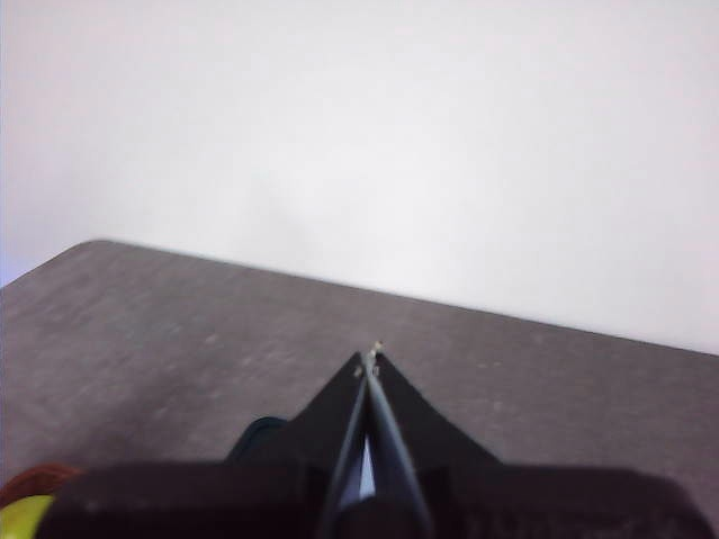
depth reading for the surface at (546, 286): 749 mm
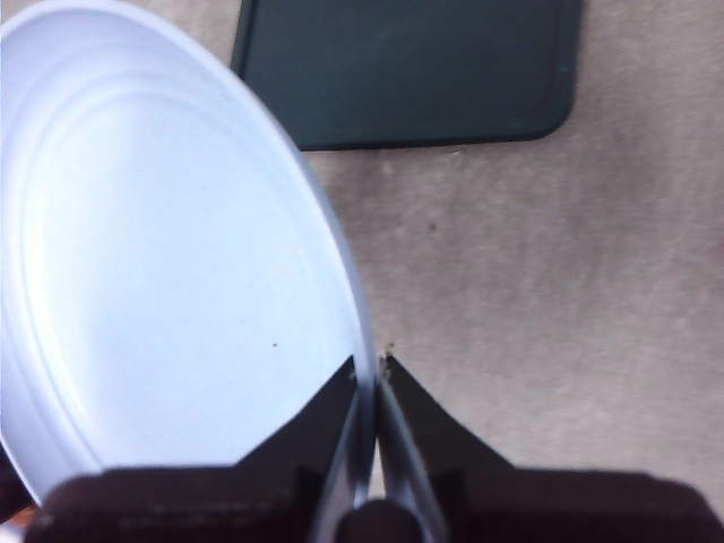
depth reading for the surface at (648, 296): 271 mm
